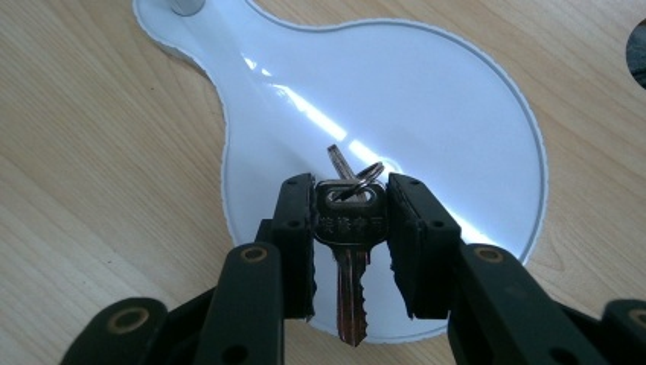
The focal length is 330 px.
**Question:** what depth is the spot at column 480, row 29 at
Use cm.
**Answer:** I'd say 18.6 cm.

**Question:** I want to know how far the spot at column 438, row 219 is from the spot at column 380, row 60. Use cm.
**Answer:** 12.5 cm or so.

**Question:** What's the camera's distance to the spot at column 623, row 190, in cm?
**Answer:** 18.1 cm.

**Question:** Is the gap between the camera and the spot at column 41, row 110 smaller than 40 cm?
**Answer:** yep

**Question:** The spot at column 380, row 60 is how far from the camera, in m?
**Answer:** Close to 0.176 m.

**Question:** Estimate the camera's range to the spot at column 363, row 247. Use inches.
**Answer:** Its depth is about 3.5 in.

